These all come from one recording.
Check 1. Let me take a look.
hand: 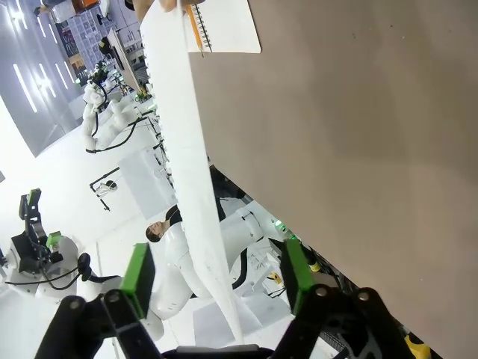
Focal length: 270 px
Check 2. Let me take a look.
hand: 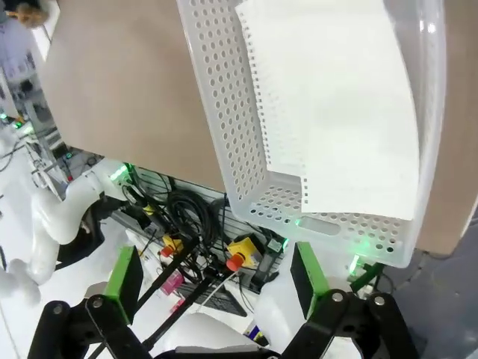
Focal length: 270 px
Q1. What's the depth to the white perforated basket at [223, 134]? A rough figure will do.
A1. 287 mm

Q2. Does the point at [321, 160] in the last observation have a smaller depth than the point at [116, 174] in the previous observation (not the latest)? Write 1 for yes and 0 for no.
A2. 1

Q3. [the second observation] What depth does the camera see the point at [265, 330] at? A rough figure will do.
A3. 403 mm

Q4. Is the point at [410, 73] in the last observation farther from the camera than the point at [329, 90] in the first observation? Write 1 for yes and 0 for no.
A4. 0

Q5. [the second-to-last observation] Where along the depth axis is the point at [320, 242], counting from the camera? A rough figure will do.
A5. 445 mm

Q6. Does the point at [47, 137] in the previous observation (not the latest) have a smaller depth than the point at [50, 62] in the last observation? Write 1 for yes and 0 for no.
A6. 0

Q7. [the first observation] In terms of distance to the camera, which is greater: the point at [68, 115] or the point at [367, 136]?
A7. the point at [68, 115]

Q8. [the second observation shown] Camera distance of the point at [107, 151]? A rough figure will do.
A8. 669 mm

